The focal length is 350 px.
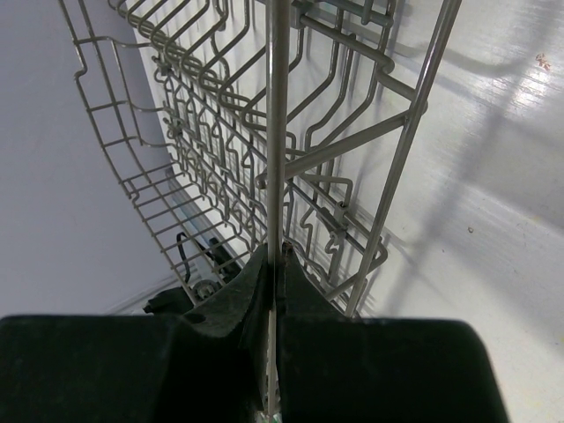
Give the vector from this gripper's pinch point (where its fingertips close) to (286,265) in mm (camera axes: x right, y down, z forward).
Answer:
(5, 0, -35)

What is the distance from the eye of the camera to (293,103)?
22.9cm

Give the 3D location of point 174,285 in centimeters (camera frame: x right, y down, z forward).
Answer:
(-28.1, 18.5, 84.1)

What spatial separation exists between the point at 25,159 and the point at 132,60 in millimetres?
224

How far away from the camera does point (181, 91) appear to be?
39.7 cm

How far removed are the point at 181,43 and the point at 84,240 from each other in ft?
1.592

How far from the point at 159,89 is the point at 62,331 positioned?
0.499 meters

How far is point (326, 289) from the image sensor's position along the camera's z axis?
29.2 centimetres

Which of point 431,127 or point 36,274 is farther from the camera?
point 36,274

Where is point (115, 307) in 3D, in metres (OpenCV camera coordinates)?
(-0.408, 0.230, 0.806)

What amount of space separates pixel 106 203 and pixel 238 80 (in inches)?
19.04

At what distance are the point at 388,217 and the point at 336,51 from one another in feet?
0.312

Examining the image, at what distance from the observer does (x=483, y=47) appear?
120 mm

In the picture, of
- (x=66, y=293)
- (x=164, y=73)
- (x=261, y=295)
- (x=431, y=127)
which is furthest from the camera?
(x=66, y=293)

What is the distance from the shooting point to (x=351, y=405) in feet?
0.093

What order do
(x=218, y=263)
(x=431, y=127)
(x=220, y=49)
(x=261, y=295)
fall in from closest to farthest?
1. (x=261, y=295)
2. (x=431, y=127)
3. (x=220, y=49)
4. (x=218, y=263)

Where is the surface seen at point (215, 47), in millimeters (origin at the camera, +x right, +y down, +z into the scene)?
(-61, -135, 285)

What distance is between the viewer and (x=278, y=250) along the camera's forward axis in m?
0.119

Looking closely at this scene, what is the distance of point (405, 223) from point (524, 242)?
2.40 inches

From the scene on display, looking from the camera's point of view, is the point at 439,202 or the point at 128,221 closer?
the point at 439,202

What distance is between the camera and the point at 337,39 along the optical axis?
17.1 centimetres

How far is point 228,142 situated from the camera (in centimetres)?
34.1

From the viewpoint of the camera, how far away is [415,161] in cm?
16.7

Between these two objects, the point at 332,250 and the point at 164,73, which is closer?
the point at 332,250

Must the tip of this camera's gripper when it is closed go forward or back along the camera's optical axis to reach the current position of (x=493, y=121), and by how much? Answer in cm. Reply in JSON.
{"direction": "back", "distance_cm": 2.1}

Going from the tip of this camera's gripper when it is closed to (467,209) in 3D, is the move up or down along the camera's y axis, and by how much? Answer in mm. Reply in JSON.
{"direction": "up", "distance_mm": 19}

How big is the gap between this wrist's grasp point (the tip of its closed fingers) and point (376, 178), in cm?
7.9
